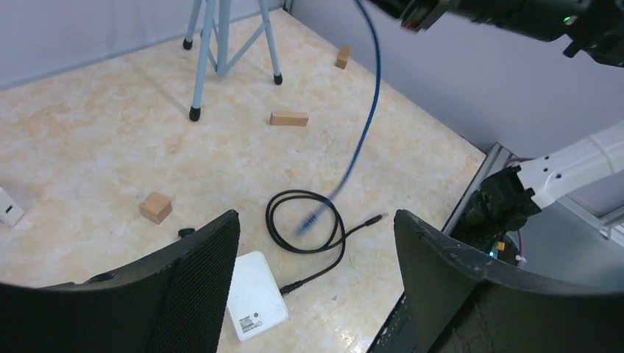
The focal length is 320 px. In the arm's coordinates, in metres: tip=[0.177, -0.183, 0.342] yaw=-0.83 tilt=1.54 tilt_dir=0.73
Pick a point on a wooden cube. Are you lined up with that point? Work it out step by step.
Wooden cube: pixel (154, 207)
Going straight down, the gripper lands at: (252, 347)
Gap right in the picture ≈ -0.160 m
Gap up in the picture ≈ 0.163 m
Picture right, in the arm's axes = (cos(yaw), sin(yaw)) = (cos(-0.83), sin(-0.83)) = (0.675, -0.738)
Picture up, in the arm's axes = (-sin(yaw), cos(yaw)) = (0.738, 0.675)
Move = gap right × picture right + gap up × picture up = -0.160 × (0.675, -0.738) + 0.163 × (0.738, 0.675) = (0.012, 0.228) m
Goal = tip + move = (0.177, -0.183) + (0.012, 0.228) = (0.189, 0.045) m
Distance to move = √(0.012² + 0.228²) = 0.228 m
Lined up (within 0.02 m)? 0.228 ≥ 0.02, so no
